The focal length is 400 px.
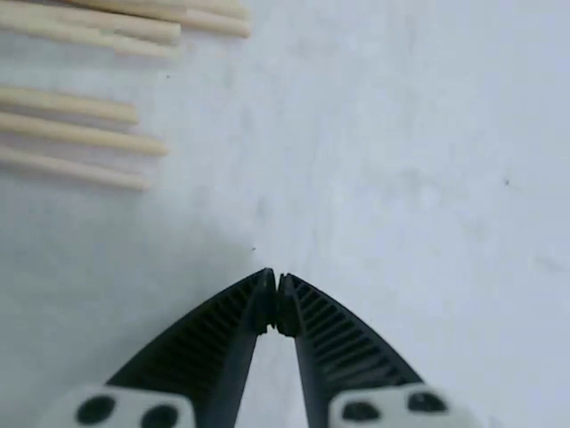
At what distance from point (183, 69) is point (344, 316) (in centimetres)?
11.5

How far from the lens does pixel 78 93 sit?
0.15m

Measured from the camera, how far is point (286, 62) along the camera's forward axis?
0.18m

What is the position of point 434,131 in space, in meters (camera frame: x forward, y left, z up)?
(0.203, -0.077, 0.038)

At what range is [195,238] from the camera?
0.16 metres

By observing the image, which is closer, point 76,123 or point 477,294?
point 76,123

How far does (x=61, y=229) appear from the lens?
14.8 centimetres

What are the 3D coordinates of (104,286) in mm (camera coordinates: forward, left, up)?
(153, 66, -30)

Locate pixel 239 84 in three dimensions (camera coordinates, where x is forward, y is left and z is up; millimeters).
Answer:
(170, 17, 52)

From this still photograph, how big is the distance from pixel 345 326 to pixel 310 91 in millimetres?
113

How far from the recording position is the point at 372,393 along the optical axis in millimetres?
78

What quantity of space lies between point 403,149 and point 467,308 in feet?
0.29

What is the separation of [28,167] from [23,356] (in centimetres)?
6.7

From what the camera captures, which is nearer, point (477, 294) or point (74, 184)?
point (74, 184)

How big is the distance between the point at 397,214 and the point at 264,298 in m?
0.10

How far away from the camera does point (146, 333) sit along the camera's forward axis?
0.16 meters

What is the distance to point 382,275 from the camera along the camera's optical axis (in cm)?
19.3

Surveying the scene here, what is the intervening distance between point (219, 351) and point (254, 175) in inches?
3.59

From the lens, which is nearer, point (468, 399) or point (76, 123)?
point (76, 123)

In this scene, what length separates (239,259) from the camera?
0.17m

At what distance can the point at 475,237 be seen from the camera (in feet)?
0.69
